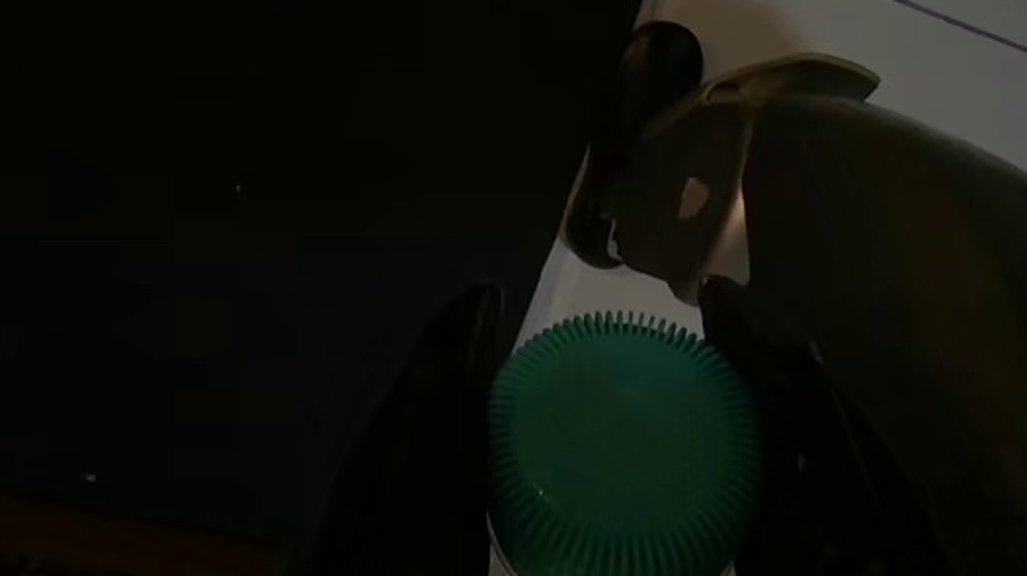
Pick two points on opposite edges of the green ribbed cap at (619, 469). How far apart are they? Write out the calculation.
Physical size ≈ 2.8 cm
Edges: (491, 469), (760, 469)
Size in pixels = 760 - 491 = 269 px
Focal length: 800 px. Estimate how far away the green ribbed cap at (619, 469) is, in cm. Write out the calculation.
Depth = focal length × physical size / size in pixels = 800 × 2.8 / 269 = 8.3 cm
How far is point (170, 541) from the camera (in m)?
0.501
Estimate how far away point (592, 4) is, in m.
0.535
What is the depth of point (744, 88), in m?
0.234
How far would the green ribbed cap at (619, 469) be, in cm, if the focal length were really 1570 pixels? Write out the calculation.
Depth = focal length × physical size / size in pixels = 1570 × 2.8 / 269 = 16.3 cm
